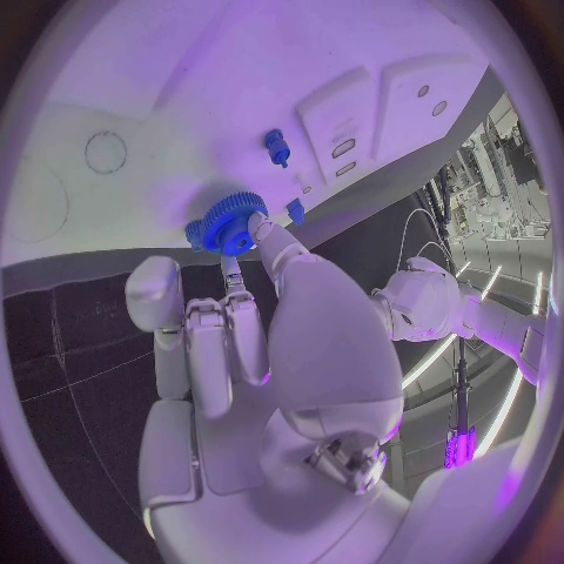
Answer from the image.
### Find the distance between pixel (215, 142) and the blue peg at (277, 146). Answer in centimeters. Number only.
4.0

### What is the depth value of the blue peg at (277, 146)? Answer in centimeters. Number only.
8.9

### Pixel (315, 141) is how far from the camera? Answer in centimeters. Number only.
10.1

### Depth of pixel (142, 219) from the viewer? Answer in centimeters. Number only.
9.5

### Let me know the depth of pixel (371, 193). Answer in centimeters. Number only.
29.0

### What's the z-distance of pixel (215, 142) from the camera? Answer in centimeters. Number only.
7.8

